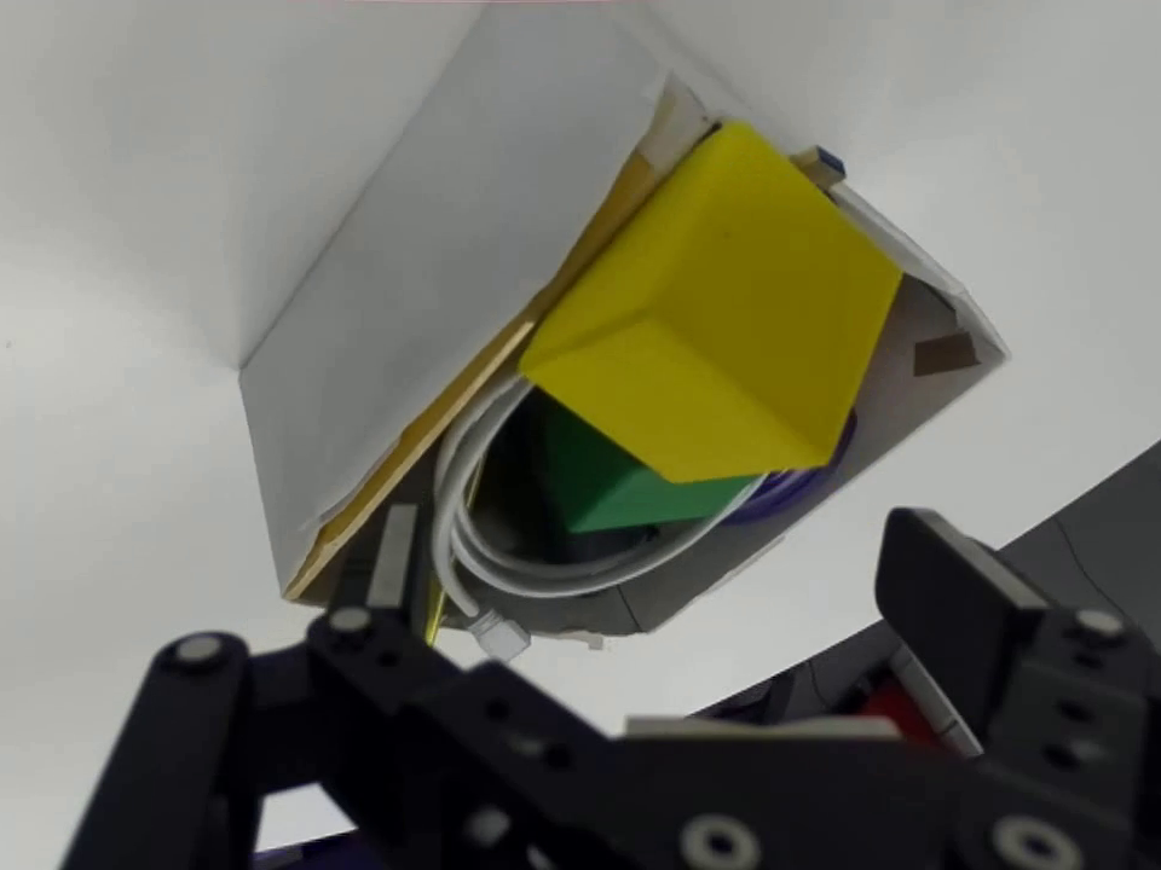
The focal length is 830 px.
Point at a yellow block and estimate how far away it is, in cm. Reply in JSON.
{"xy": [700, 348], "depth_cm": 14.5}
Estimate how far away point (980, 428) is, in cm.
53.0
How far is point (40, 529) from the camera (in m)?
0.330
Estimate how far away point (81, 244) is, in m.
0.247
